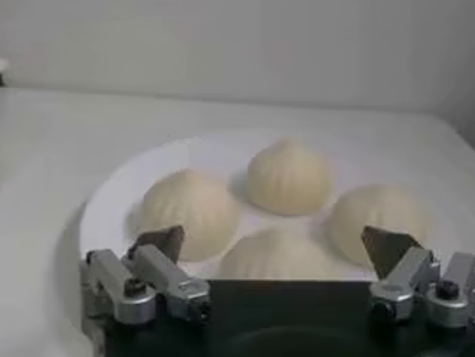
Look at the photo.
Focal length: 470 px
1. i wonder if the baozi is wider than 6 inches
Format: JSON
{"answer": false}
2. How far away does the baozi sit from the point where this was shot in inches? Format: JSON
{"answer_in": 15.9}
